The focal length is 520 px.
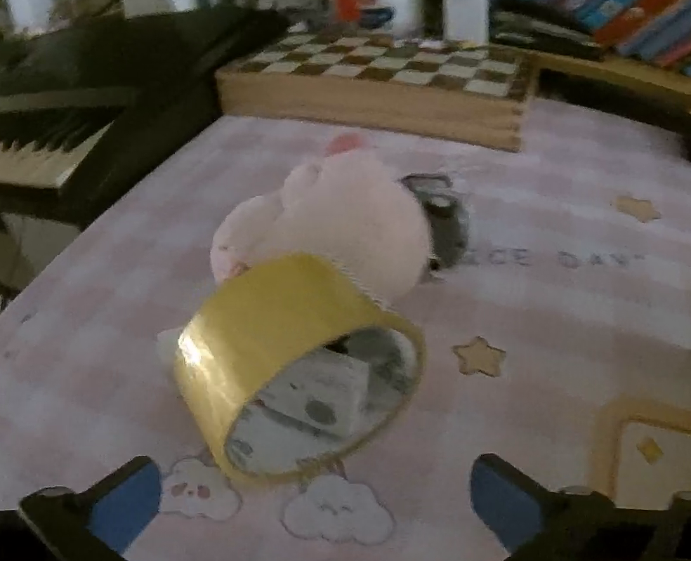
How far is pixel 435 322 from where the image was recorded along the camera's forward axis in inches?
10.54

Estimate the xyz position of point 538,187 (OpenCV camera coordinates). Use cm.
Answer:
(14.1, -7.0, 36.2)

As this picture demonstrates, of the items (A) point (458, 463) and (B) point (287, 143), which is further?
(B) point (287, 143)

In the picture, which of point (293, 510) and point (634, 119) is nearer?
point (293, 510)

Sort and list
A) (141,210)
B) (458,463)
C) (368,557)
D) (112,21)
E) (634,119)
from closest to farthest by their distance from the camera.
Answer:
(368,557) < (458,463) < (141,210) < (634,119) < (112,21)

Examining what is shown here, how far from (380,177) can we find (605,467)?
0.533 feet

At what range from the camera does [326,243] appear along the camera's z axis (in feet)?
0.765

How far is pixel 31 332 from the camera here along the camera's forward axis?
0.920 ft

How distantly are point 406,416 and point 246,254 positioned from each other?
0.104 metres

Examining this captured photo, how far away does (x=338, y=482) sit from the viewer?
8.00 inches

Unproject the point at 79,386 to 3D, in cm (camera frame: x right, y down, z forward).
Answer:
(-14.1, 5.4, 24.7)

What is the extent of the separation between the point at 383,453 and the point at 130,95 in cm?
44.4

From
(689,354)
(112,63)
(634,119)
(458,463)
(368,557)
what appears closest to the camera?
(368,557)

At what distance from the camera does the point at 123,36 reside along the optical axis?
1.978 feet

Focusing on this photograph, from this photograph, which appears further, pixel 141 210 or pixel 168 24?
pixel 168 24

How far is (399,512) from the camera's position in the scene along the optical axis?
0.629ft

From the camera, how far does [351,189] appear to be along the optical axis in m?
0.230

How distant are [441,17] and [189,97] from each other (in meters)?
0.343

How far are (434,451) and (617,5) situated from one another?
522mm

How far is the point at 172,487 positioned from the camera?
204 millimetres

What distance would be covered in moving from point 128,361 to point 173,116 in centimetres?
27.1

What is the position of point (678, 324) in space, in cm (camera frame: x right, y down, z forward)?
(19.1, 2.0, 25.6)

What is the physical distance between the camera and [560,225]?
326mm
